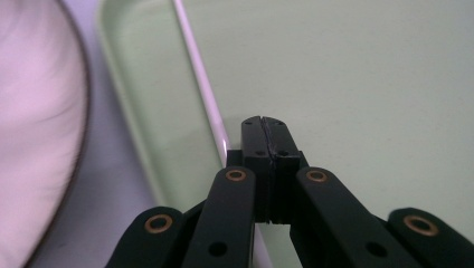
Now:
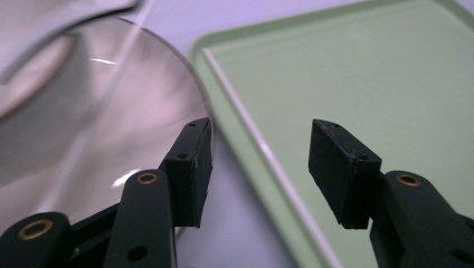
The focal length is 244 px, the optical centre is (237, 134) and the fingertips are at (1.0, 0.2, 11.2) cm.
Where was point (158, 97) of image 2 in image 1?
[38, 77]
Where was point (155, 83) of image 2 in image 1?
[37, 52]
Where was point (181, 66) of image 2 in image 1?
[63, 22]
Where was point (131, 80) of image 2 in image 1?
[3, 45]
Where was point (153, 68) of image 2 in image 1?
[32, 26]
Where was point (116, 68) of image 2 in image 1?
out of view
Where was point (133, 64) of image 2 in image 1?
[6, 18]
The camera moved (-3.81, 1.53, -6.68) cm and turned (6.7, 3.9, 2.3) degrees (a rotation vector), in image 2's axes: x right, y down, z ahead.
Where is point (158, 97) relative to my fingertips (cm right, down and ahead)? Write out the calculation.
Same point in image 1: (38, 77)
Lens distortion: small
Corrected for the turn = (38, 77) rotated by (-6.7, -3.9, -2.3) degrees = (11, 113)
Shift in x = 11 − 158 = -147 px
Pixels from centre = 11 − 237 = -226 px
Depth = (focal length × move right − pixels from centre × move ahead) / shift = (244 × (-3.81) − (-226) × (-6.68)) / (-147) = (-929.64 − 1509.68) / (-147) = -2439.32 / (-147) = 16.6 cm
Right of the camera = (x − centre x) × depth / focal length = (158 − 237) × 16.6 / 244 = -5.4 cm
Down from the camera = (y − centre y) × depth / focal length = (97 − 134) × 16.6 / 244 = -2.5 cm
From the fingertips = (right, down, depth) − fingertips = (-5.4, -2.5, 16.6) − (1.0, 0.2, 11.2) = (-6.4, -2.7, 5.4) cm
Is that point where the fingertips would close? no
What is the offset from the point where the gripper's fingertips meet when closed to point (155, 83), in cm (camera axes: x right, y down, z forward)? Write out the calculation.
Same point in image 1: (37, 52)
Lens distortion: small
Corrected for the turn = (37, 52) rotated by (-6.7, -3.9, -2.3) degrees = (12, 87)
Shift in x = 12 − 155 = -143 px
Pixels from centre = 12 − 237 = -225 px
Depth = (focal length × move right − pixels from centre × move ahead) / shift = (244 × (-3.81) − (-225) × (-6.68)) / (-143) = (-929.64 − 1503) / (-143) = -2432.64 / (-143) = 17.0 cm
Right of the camera = (x − centre x) × depth / focal length = (155 − 237) × 17.0 / 244 = -5.7 cm
Down from the camera = (y − centre y) × depth / focal length = (83 − 134) × 17.0 / 244 = -3.6 cm
From the fingertips = (right, down, depth) − fingertips = (-5.7, -3.6, 17.0) − (1.0, 0.2, 11.2) = (-6.7, -3.8, 5.8) cm
Is that point where the fingertips would close? no
